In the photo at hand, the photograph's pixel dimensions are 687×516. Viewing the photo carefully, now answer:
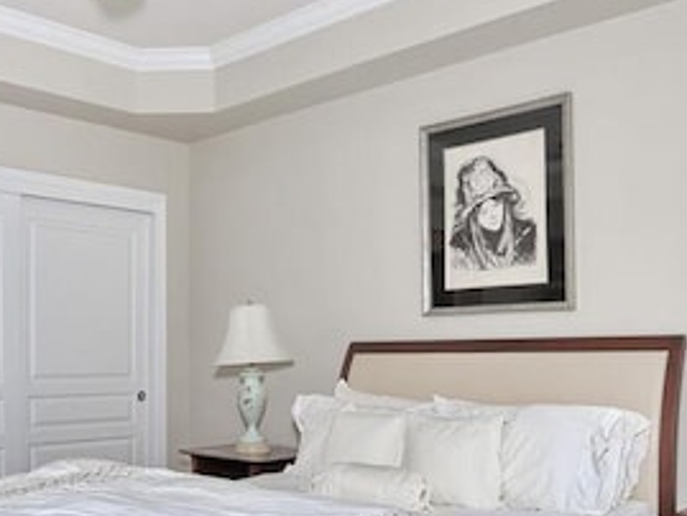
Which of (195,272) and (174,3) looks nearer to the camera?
(174,3)

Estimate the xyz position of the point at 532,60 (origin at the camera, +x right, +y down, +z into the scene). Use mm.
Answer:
(794, -832, 3887)

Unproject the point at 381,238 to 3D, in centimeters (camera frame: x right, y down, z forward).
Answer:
(18, -8, 433)

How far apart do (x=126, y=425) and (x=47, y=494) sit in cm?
247

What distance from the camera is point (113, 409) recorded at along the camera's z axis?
484 cm

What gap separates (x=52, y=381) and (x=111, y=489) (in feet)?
7.09

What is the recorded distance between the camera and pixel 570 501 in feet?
9.74

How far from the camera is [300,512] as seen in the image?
2295 millimetres

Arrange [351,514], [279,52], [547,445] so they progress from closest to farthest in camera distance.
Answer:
[351,514]
[547,445]
[279,52]

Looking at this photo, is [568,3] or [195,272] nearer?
[568,3]

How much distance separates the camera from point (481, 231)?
3.96m

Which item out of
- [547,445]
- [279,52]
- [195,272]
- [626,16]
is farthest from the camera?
[195,272]

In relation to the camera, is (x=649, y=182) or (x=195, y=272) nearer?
(x=649, y=182)

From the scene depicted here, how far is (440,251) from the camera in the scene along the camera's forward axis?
408 centimetres

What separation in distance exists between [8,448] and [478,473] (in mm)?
2610

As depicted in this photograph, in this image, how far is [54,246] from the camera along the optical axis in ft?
15.2

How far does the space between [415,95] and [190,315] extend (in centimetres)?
201

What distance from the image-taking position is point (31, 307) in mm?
4502

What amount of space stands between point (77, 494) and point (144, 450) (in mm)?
2596

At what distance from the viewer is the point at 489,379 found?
12.3ft

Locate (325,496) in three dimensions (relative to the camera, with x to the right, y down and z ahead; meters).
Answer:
(-0.06, 0.82, 2.84)

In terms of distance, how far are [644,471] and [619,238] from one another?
3.07 feet

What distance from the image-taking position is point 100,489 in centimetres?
257
